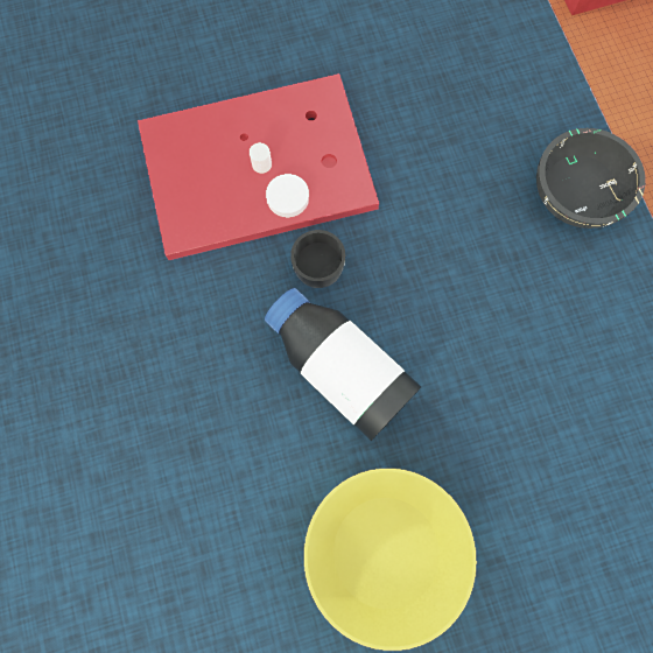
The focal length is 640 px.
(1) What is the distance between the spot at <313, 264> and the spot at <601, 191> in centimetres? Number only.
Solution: 22
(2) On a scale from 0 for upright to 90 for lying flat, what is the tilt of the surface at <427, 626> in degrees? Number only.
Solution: 29
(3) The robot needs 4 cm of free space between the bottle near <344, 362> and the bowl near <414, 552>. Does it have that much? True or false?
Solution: false
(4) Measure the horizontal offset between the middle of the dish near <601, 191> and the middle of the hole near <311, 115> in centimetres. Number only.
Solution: 21
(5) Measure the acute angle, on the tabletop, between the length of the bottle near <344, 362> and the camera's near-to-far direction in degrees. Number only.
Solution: 43
